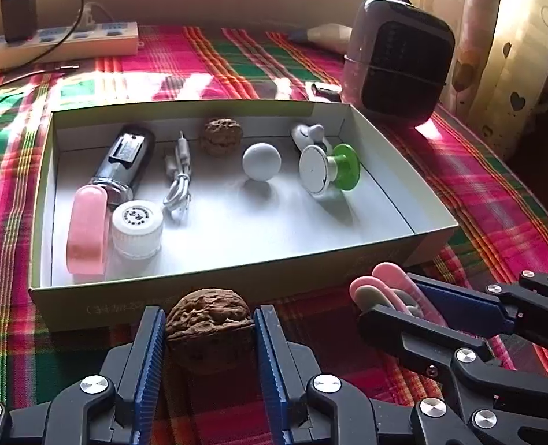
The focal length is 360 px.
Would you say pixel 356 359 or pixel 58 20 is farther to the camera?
pixel 58 20

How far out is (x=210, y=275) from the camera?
14.0cm

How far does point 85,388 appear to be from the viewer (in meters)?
0.07

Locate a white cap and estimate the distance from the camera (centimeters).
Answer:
[137,226], 16.5 centimeters

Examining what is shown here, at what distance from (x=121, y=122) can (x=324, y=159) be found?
0.14 metres

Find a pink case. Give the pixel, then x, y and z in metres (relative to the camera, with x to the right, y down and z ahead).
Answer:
(86, 232), at (-0.087, 0.005, 0.150)

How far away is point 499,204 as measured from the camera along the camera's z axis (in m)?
0.33

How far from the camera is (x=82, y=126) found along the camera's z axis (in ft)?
0.69

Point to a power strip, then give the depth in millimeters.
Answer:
(37, 45), 304 millimeters

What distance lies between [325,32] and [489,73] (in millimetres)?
532

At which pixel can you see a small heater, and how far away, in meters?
[400,59], 0.311 meters

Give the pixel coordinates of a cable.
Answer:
[178,186]

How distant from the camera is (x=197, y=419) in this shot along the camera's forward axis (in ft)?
0.43

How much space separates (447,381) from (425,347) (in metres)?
0.02

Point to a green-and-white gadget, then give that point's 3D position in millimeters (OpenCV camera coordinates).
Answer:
(328, 168), at (35, -34, 225)

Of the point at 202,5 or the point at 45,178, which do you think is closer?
the point at 45,178

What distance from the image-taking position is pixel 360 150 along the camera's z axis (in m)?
0.29

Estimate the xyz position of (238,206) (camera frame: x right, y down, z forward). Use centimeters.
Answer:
(-2.2, -1.0, 22.1)

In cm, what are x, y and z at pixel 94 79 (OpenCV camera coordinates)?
(-17.2, -14.5, 30.1)

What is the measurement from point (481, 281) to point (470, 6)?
1.434ft

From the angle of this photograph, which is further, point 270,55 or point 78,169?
point 270,55

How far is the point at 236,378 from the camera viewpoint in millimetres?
148

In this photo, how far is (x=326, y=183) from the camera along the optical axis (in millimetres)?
228
